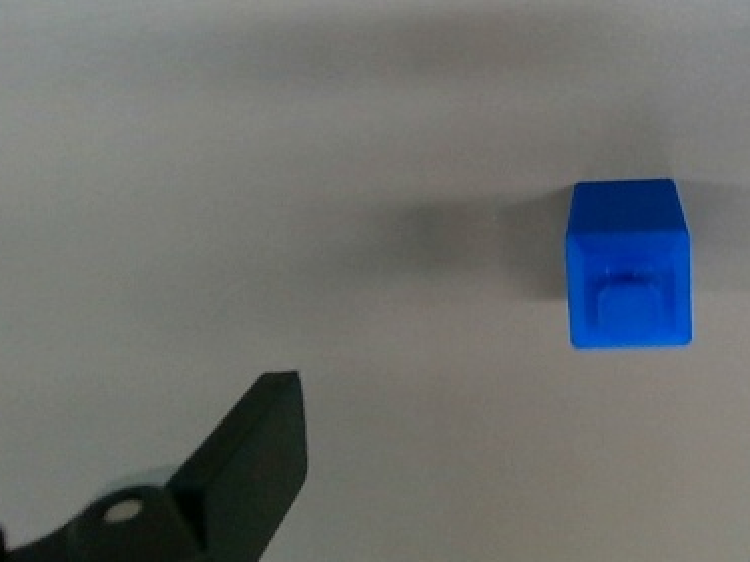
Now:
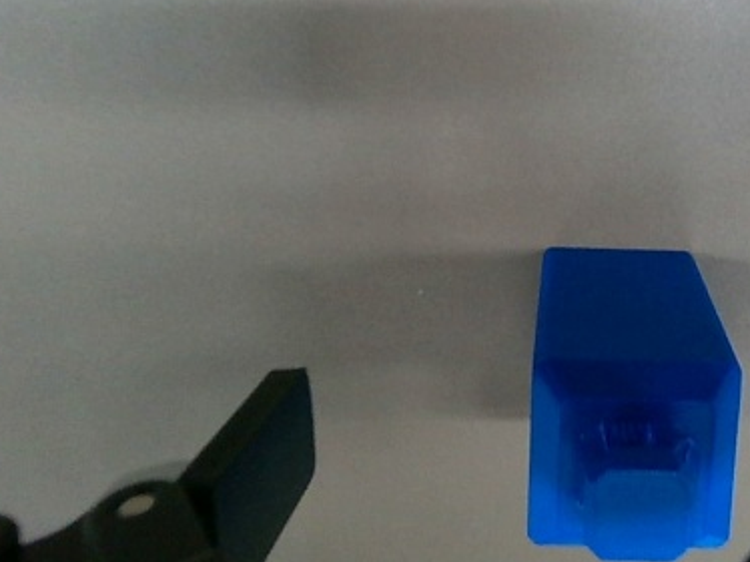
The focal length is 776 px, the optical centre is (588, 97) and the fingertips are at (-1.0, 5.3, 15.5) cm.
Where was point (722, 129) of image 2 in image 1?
[686, 94]
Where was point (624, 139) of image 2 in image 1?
[621, 105]
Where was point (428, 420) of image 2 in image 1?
[499, 303]
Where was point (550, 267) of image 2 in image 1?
[577, 195]
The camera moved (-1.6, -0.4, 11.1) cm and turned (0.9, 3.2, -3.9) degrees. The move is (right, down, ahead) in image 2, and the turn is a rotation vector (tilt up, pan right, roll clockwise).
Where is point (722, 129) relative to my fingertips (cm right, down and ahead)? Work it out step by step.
In image 1: (686, 94)
Lens distortion: small
Without the rotation = (686, 94) rotated by (-0.9, -3.2, 3.9) degrees = (642, 111)
Shift in x = 642 - 722 = -80 px
Pixels from centre = 642 - 588 = 54 px
Depth = (focal length · move right - pixels from centre · move ahead) / shift = (776 · (-1.6) - 54 · 11.1) / (-80) = (-1241.6 - 599.4) / (-80) = -1841 / (-80) = 23.0 cm
Right of the camera = (x - centre x) · depth / focal length = (722 - 588) · 23.0 / 776 = 4.0 cm
Down from the camera = (y - centre y) · depth / focal length = (129 - 97) · 23.0 / 776 = 0.9 cm
From the fingertips = (right, down, depth) - fingertips = (4.0, 0.9, 23.0) - (-1.0, 5.3, 15.5) = (5.0, -4.4, 7.5) cm
Between the fingers? no
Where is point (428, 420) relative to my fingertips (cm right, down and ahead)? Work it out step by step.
In image 1: (499, 303)
Lens distortion: small
Without the rotation = (499, 303) rotated by (-0.9, -3.2, 3.9) degrees = (440, 310)
Shift in y = 310 - 420 = -110 px
Pixels from centre = 310 - 97 = 213 px
Depth = (focal length · move down - pixels from centre · move ahead) / shift = (776 · (-0.4) - 213 · 11.1) / (-110) = (-310.4 - 2364.3) / (-110) = -2674.7 / (-110) = 24.3 cm
Right of the camera = (x - centre x) · depth / focal length = (428 - 588) · 24.3 / 776 = -5.0 cm
Down from the camera = (y - centre y) · depth / focal length = (420 - 97) · 24.3 / 776 = 10.1 cm
From the fingertips = (right, down, depth) - fingertips = (-5.0, 10.1, 24.3) - (-1.0, 5.3, 15.5) = (-4.0, 4.8, 8.8) cm
Between the fingers? no
